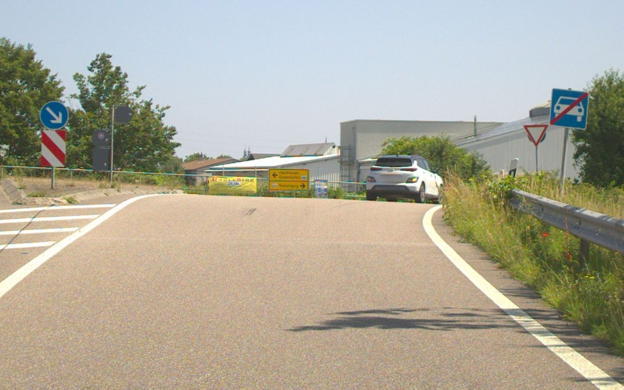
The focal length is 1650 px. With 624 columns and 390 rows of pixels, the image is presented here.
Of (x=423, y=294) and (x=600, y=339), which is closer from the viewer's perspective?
(x=600, y=339)

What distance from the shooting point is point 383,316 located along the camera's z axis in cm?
1328

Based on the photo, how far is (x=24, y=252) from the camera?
19.2 m

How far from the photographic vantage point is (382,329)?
1257cm

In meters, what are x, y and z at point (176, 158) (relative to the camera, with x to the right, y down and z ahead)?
(-6.37, -1.69, 77.16)

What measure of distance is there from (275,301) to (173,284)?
160 cm

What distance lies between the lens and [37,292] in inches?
581

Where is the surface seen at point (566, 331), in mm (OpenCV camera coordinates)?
(1931, 1027, 12585)

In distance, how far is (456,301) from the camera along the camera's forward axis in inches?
573

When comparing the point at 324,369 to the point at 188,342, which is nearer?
the point at 324,369

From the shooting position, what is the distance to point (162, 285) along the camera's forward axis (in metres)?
15.6

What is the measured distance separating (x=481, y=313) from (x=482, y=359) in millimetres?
2854

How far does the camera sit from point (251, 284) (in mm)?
15882

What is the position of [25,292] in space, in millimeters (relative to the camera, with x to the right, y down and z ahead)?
(-2557, 870, 14747)

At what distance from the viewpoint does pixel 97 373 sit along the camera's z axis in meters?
10.2

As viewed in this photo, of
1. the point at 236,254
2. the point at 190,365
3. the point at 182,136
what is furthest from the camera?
the point at 182,136

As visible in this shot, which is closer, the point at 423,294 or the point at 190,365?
the point at 190,365

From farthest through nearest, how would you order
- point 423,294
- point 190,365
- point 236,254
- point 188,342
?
1. point 236,254
2. point 423,294
3. point 188,342
4. point 190,365

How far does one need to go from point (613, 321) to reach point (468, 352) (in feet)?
5.21

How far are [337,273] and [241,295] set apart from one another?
255 centimetres

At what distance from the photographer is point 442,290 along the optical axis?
15.6m

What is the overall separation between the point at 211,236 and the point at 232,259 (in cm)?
407

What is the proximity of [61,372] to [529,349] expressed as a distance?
336 centimetres
